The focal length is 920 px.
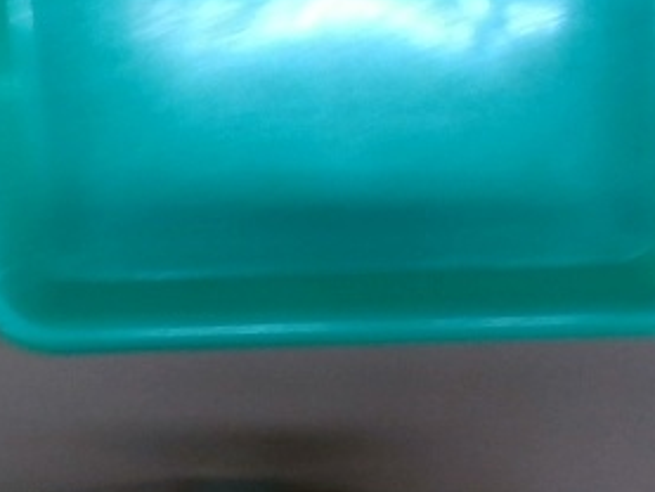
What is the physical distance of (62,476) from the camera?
33.1cm

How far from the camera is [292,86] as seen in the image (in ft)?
1.01

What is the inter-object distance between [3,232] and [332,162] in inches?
4.41

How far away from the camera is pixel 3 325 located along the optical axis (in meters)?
0.30

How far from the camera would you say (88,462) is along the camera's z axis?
0.33 metres

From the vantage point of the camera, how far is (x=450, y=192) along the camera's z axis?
1.027ft

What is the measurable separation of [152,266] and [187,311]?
25 millimetres

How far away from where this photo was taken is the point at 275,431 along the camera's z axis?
32.7cm

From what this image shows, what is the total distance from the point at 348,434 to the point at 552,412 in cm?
7.3

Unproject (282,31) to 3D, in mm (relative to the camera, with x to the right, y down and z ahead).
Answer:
(-15, -69, 307)

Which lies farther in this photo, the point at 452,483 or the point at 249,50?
the point at 452,483

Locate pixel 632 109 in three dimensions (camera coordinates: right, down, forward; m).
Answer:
(0.100, -0.044, 0.308)

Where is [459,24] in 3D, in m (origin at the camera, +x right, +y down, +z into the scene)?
(0.043, -0.071, 0.305)

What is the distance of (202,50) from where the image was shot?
308mm

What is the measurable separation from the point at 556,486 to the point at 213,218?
6.16 inches

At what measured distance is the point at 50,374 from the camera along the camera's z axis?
326 mm

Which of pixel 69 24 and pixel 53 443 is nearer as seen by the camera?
pixel 69 24

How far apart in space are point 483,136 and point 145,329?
0.423ft

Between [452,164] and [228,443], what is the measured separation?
4.99 inches

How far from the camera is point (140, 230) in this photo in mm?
316
